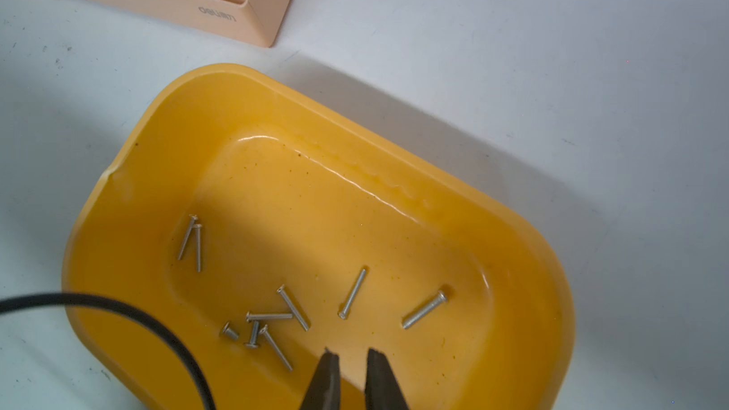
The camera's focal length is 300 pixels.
Quick sanity check: is the short screw near (411, 319) closer than 9in to the end effector tips? Yes or no?
Answer: Yes.
I want to know how far the long screw near (351, 297) is from the camera.
Answer: 7.9in.
